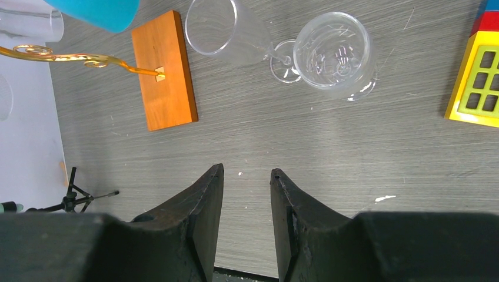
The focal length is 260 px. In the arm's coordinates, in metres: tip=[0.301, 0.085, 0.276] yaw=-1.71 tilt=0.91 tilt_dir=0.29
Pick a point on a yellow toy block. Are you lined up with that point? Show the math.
Yellow toy block: pixel (481, 114)
Going straight down, the gripper lands at: (332, 141)
Gap right in the picture ≈ 0.161 m
Gap up in the picture ≈ 0.038 m
Picture right, in the arm's axes = (cos(yaw), sin(yaw)) = (cos(-1.71), sin(-1.71)) = (-0.139, -0.990)
Picture up, in the arm's axes = (-sin(yaw), cos(yaw)) = (0.990, -0.139)
Move = gap right · picture right + gap up · picture up = 0.161 · (-0.139, -0.990) + 0.038 · (0.990, -0.139) = (0.015, -0.165) m
Goal = tip + move = (0.301, 0.085) + (0.015, -0.165) = (0.316, -0.080) m
Length of the move = √(0.015² + (-0.165)²) = 0.166 m
Lined up (within 0.02 m)? 0.166 ≥ 0.02, so no
